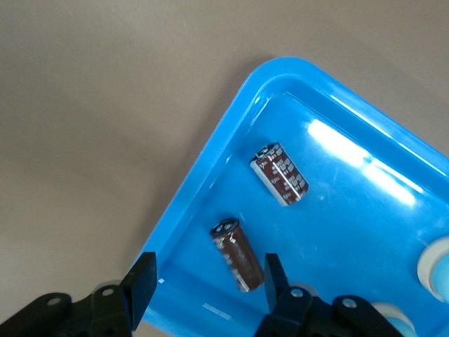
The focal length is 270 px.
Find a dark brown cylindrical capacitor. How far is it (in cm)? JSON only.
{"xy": [229, 239], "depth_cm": 22.9}
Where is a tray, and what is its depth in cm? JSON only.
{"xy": [354, 238], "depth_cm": 25.8}
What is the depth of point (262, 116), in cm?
23.1
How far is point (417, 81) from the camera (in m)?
0.23
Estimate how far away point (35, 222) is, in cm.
26.3
